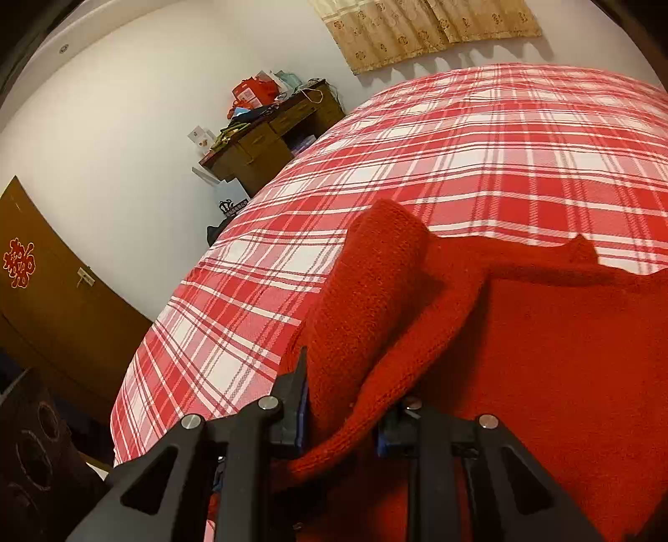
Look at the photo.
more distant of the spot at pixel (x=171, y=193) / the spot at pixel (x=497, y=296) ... the spot at pixel (x=171, y=193)
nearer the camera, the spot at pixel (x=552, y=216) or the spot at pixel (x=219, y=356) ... the spot at pixel (x=552, y=216)
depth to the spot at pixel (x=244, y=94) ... 1681 mm
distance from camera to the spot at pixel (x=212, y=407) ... 202 mm
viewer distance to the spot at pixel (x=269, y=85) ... 1747 mm
